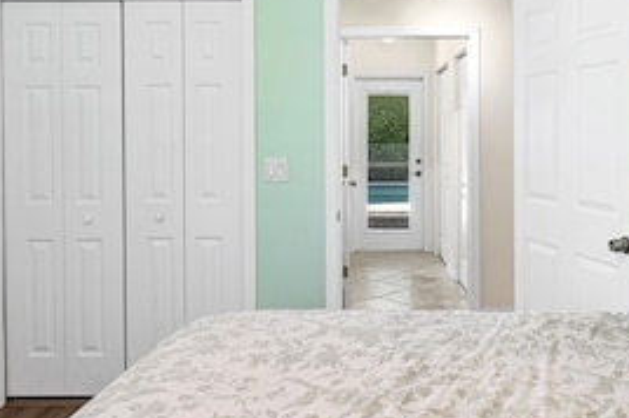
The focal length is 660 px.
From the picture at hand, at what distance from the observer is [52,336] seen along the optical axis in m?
3.36

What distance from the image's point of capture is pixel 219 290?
327 centimetres

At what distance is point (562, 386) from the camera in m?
1.45

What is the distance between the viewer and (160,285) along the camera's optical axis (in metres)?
3.30

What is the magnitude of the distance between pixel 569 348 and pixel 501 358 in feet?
0.66

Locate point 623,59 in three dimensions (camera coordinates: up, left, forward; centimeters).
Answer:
(53, -111, 222)

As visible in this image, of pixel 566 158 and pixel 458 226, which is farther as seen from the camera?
pixel 458 226

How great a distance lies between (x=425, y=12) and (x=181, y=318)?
2743 millimetres

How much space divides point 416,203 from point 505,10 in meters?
3.60

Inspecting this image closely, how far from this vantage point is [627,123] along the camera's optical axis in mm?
2216

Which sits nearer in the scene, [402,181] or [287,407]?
[287,407]

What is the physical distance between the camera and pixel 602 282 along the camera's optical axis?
2418 millimetres

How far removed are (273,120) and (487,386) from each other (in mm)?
1927

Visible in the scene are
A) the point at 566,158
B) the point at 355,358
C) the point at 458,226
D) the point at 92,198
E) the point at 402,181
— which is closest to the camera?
the point at 355,358

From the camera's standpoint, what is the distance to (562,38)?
2589mm

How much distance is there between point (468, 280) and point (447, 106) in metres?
2.19

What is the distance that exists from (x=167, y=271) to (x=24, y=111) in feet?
3.38

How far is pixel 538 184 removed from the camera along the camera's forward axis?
2.84 meters

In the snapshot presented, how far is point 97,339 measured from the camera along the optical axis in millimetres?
3350

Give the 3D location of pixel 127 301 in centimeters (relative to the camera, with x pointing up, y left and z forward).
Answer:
(-43, 89, 332)

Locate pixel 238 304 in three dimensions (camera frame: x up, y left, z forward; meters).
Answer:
(-0.44, 0.35, 3.23)

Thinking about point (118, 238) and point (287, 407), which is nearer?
point (287, 407)

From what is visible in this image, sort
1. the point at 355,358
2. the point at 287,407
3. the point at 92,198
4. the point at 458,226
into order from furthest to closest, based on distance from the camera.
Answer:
1. the point at 458,226
2. the point at 92,198
3. the point at 355,358
4. the point at 287,407
